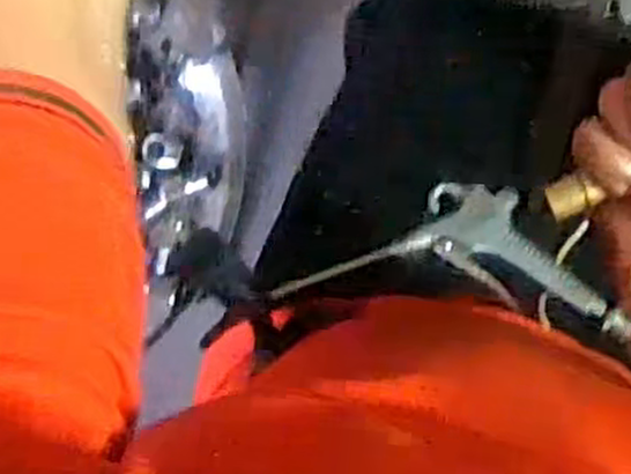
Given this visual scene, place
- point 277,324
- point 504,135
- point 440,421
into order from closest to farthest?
point 440,421
point 277,324
point 504,135

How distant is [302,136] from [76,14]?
0.398 m

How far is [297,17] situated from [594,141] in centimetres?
37.1

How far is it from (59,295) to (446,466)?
0.146m

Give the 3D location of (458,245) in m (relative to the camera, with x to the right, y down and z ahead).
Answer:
(0.092, 0.006, 0.594)

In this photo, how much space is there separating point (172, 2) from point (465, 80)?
0.226 metres

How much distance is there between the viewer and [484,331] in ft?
1.692

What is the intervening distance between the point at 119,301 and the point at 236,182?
43.3 cm

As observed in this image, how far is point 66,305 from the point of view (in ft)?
0.812

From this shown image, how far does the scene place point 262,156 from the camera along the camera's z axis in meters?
0.696

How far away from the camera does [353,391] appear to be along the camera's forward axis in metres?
0.380

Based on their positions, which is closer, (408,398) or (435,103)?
(408,398)

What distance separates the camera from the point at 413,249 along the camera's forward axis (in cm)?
60.0

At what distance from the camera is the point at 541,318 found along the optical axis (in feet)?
1.923

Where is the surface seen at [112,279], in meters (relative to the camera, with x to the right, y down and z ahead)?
(-0.060, 0.012, 0.264)

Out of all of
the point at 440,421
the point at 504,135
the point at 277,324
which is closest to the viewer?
the point at 440,421

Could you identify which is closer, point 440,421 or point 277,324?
point 440,421

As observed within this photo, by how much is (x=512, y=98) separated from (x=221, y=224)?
0.757 ft

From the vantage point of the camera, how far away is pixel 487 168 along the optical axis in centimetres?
63.5

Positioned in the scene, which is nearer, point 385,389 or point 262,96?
point 385,389

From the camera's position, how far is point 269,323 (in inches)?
22.50

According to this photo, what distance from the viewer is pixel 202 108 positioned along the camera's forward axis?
68.2cm

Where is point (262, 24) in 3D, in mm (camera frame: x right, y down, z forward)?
(-39, -158, 684)
